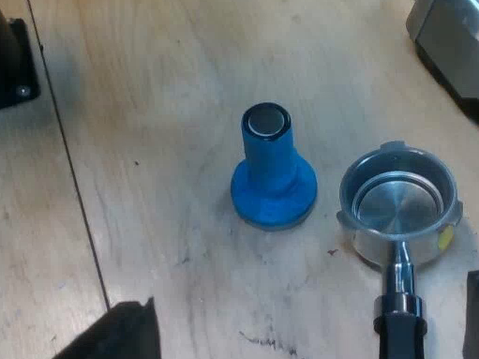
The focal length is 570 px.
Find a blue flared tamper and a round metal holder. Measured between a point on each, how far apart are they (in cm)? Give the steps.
Blue flared tamper: at (271, 175), depth ≈ 30.1 cm
Round metal holder: at (399, 203), depth ≈ 31.2 cm
Difference in the image plane ≈ 7.1 cm
Depth difference = 31.2 - 30.1 = 1.1 cm
Distance = √(difference in the image plane² + depth difference²) = √(7.1² + 1.1²) = 7.2 cm
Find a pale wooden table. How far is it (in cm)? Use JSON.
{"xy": [177, 77], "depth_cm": 39.3}
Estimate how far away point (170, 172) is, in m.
0.353
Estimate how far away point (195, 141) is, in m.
0.364
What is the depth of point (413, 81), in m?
0.384
